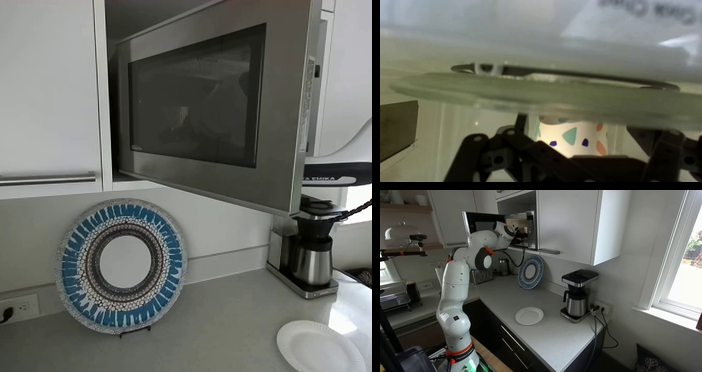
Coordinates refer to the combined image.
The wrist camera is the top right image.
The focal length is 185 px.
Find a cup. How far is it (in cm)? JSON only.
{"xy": [572, 139], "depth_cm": 14.3}
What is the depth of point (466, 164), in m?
0.088
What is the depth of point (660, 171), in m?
0.075
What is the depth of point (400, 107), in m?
0.190
